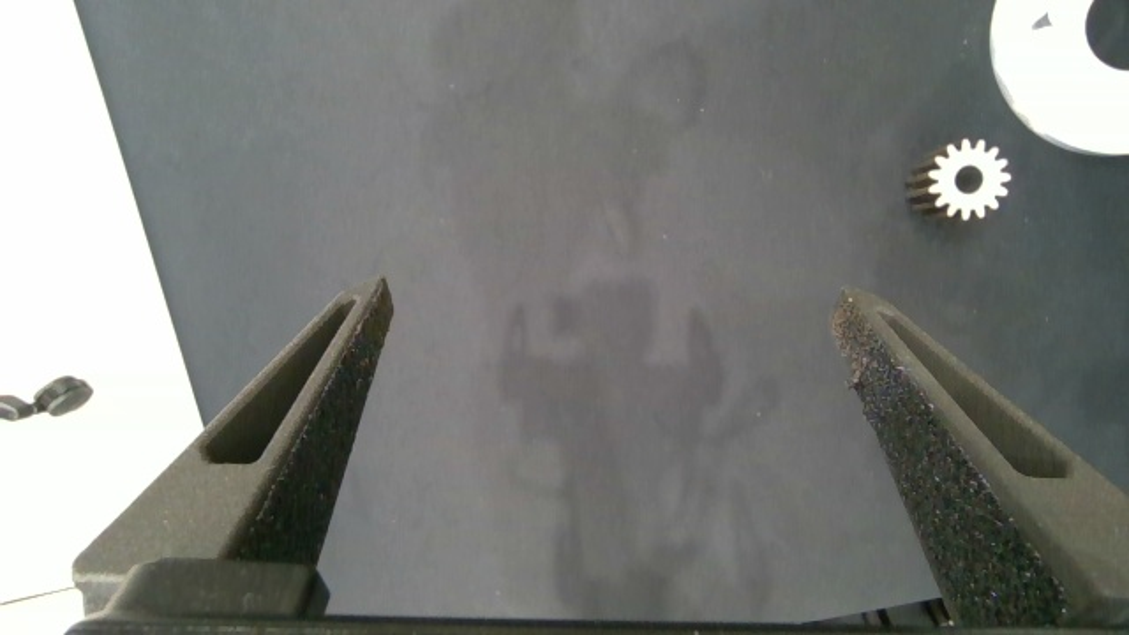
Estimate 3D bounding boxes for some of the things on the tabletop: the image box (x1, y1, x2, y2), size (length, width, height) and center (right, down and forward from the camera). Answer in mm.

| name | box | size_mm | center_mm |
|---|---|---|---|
| small white gear | [907, 139, 1011, 220] | [44, 41, 22] | [220, -76, 320] |

